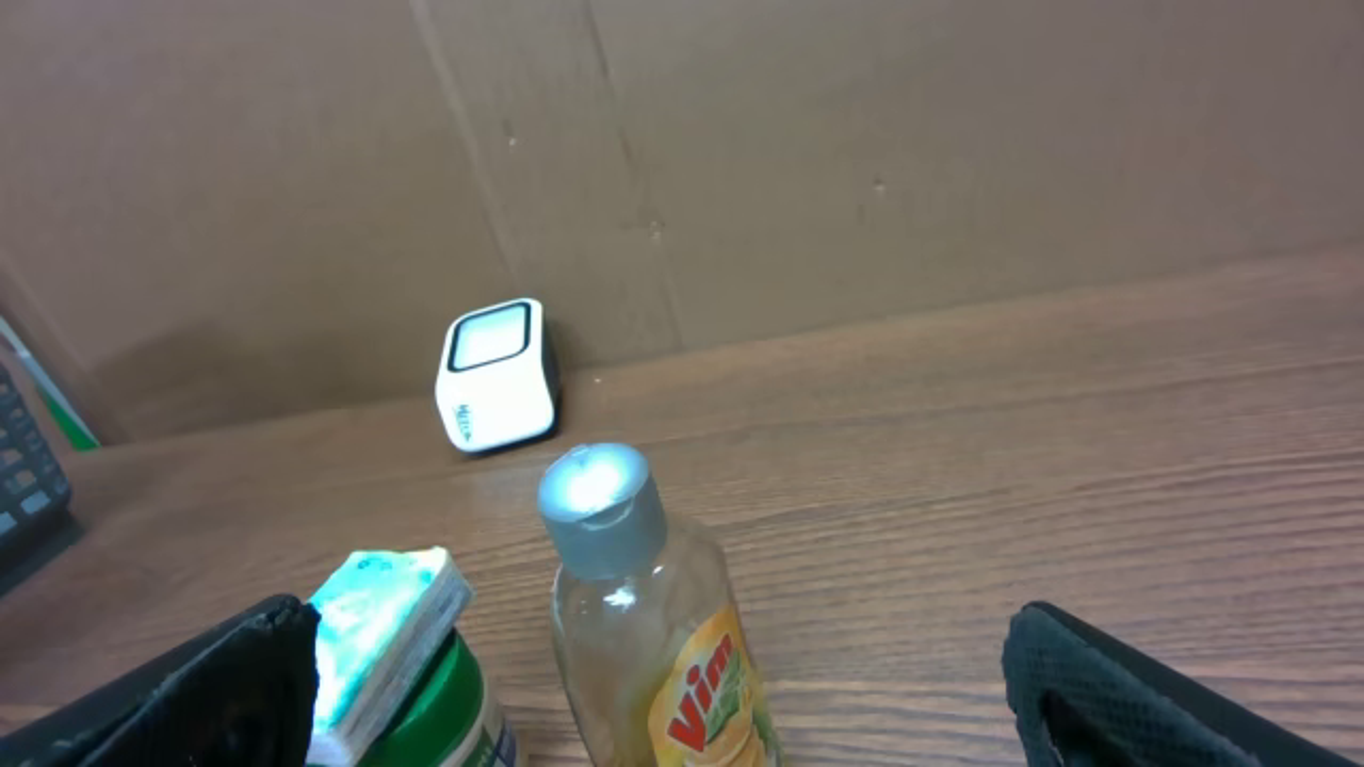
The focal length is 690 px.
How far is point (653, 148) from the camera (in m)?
0.575
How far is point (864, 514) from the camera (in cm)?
38.6
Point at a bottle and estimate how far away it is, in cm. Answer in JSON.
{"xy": [651, 648], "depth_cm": 18.6}
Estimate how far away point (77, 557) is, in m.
0.600
